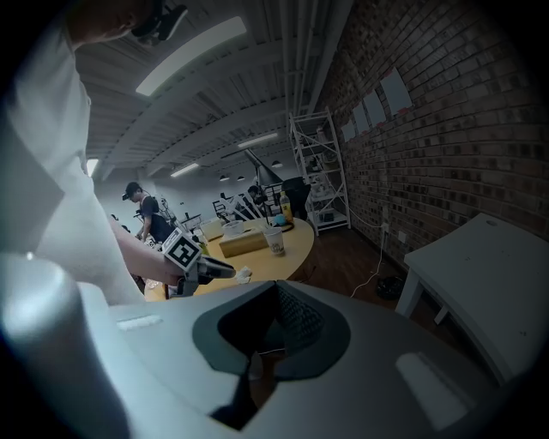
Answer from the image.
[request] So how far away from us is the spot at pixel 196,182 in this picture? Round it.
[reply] 4.2 metres.
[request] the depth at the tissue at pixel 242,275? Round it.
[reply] 0.4 metres.
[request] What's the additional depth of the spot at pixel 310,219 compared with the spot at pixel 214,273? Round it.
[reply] 2.1 metres.
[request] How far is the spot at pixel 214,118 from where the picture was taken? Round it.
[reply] 2.6 metres.
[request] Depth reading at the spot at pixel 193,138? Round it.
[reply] 2.9 metres.
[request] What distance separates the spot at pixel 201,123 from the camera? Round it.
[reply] 2.6 metres.
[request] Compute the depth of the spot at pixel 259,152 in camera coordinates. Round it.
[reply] 4.1 metres.
